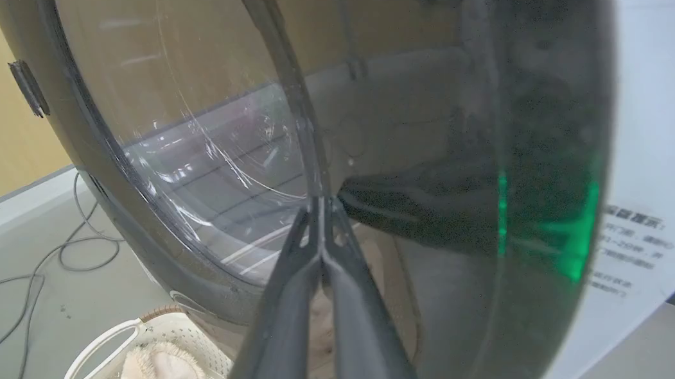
[request] What's the depth to the point at (24, 202)?
[1] 0.822 m [2] 1.251 m
[reply] [1] 0.822 m
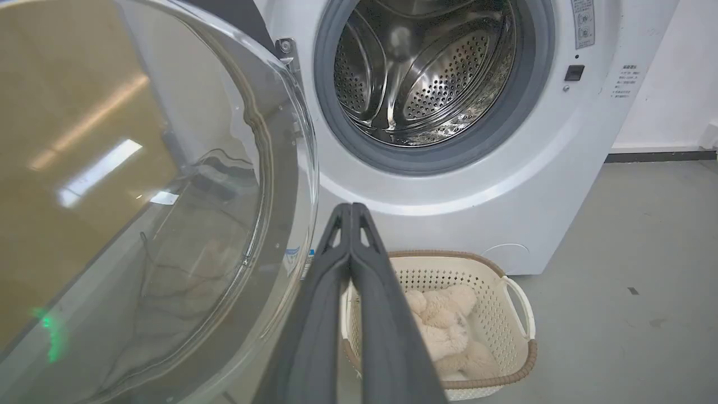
[request] What's the depth to the point at (500, 226)?
[1] 0.549 m [2] 1.125 m [3] 0.786 m
[reply] [1] 0.549 m
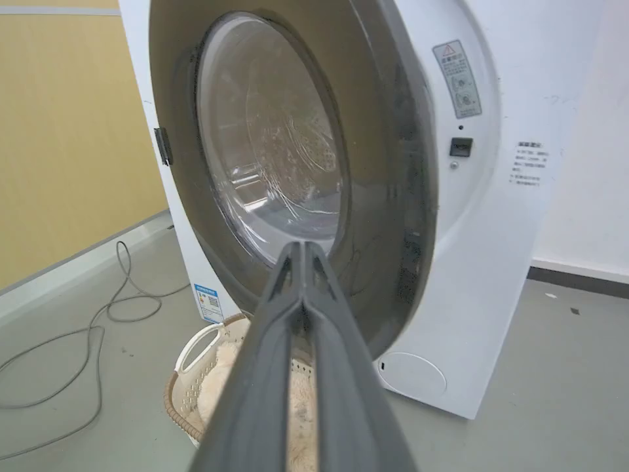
[request] What's the depth to the point at (56, 424)?
[1] 1.248 m [2] 0.580 m
[reply] [2] 0.580 m
